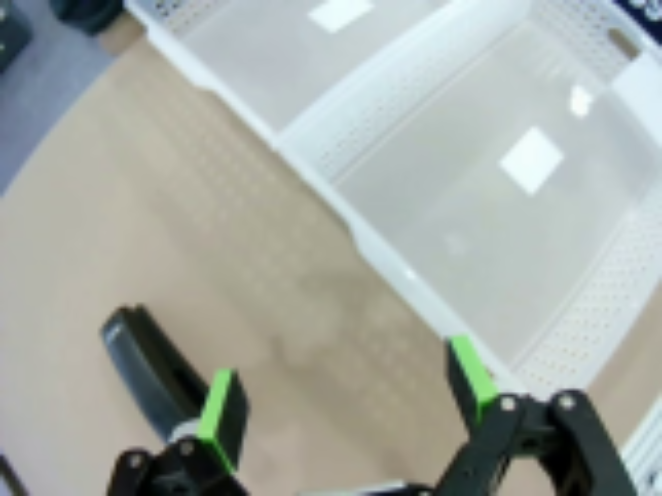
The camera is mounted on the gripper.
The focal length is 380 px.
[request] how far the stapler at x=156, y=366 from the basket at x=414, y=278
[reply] The 3D distance between the stapler at x=156, y=366 and the basket at x=414, y=278 comes to 16.8cm.
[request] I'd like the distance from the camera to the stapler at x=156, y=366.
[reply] The camera sees the stapler at x=156, y=366 at a depth of 21.8cm.
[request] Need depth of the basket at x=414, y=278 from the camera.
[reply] Seen from the camera, the basket at x=414, y=278 lies at a depth of 18.7cm.
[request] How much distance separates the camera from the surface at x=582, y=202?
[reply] Relative to the camera, the surface at x=582, y=202 sits at a depth of 25.4cm.
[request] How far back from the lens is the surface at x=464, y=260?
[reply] The surface at x=464, y=260 is at a depth of 26.5cm.
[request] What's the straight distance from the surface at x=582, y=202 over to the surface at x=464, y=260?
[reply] Measured point to point, the surface at x=582, y=202 and the surface at x=464, y=260 are 11.8cm apart.
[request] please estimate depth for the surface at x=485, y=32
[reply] In camera coordinates, the surface at x=485, y=32 has a depth of 26.4cm.
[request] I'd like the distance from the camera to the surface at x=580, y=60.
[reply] The range from the camera to the surface at x=580, y=60 is 25.2cm.
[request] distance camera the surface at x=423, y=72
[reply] The camera is separated from the surface at x=423, y=72 by 25.1cm.
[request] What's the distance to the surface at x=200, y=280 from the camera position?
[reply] The z-distance from the camera to the surface at x=200, y=280 is 26.3cm.
